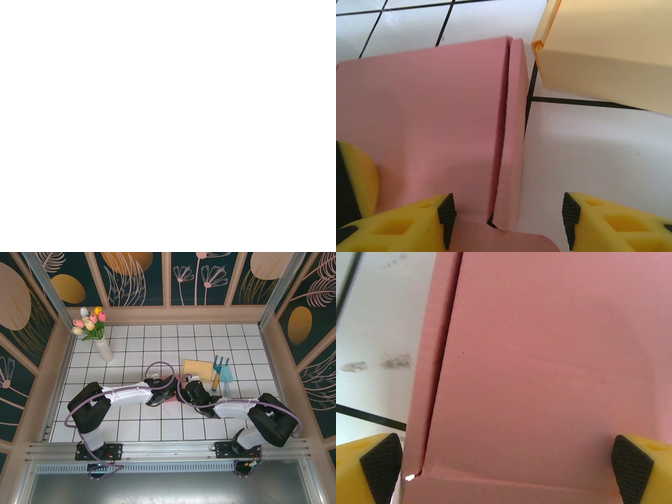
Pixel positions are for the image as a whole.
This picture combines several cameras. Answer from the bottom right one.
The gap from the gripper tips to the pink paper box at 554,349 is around four centimetres.
